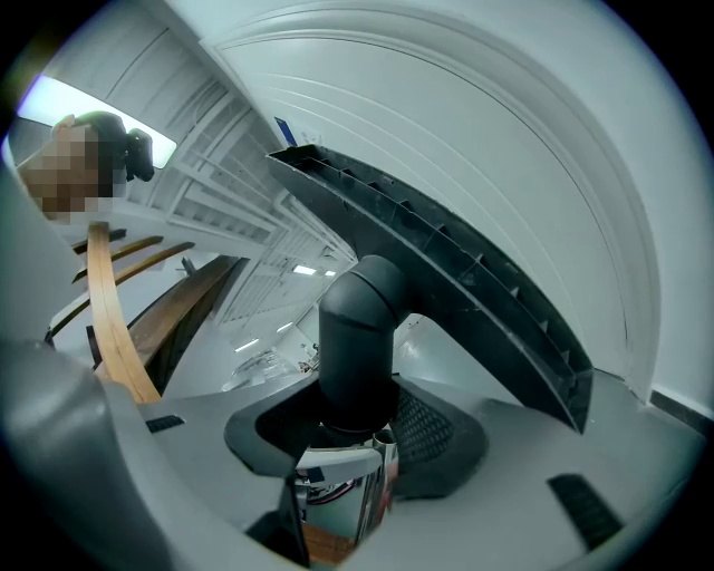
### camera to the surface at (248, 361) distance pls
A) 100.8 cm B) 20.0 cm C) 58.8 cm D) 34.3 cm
A) 100.8 cm

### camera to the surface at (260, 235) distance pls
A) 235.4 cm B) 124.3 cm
A) 235.4 cm

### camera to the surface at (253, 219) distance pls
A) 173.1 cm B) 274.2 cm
A) 173.1 cm

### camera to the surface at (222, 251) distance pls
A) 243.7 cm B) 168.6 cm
B) 168.6 cm

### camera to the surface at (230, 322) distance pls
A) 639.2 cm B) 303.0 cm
B) 303.0 cm

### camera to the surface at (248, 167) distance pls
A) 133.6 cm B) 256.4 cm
A) 133.6 cm

